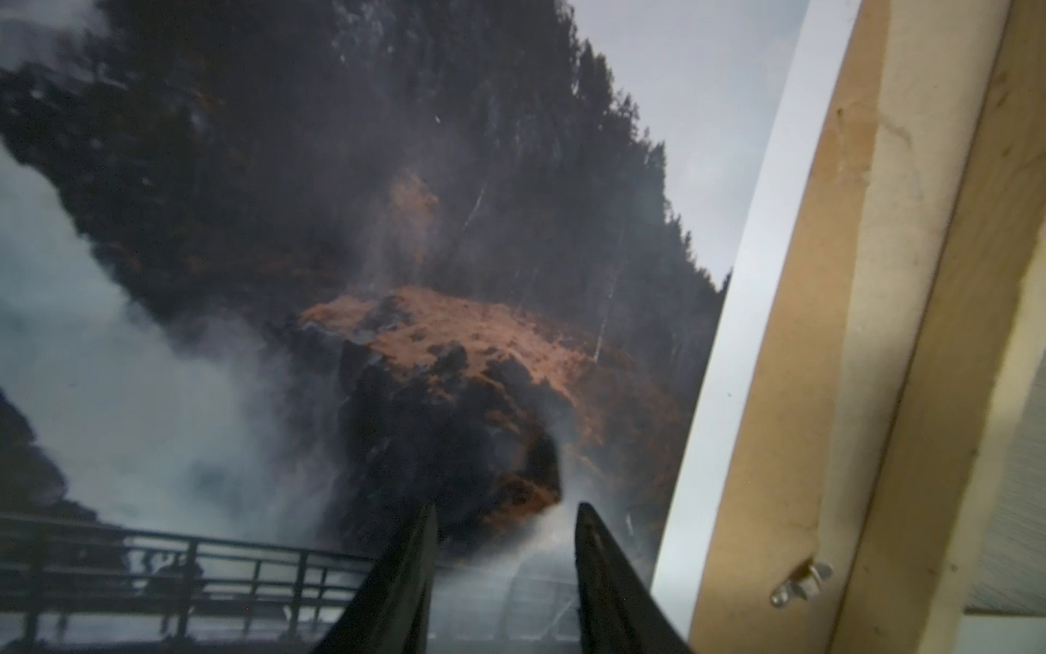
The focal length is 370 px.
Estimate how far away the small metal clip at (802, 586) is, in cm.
13.3
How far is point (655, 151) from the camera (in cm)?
10.0
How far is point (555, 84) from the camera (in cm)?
9.3
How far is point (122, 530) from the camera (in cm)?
8.6
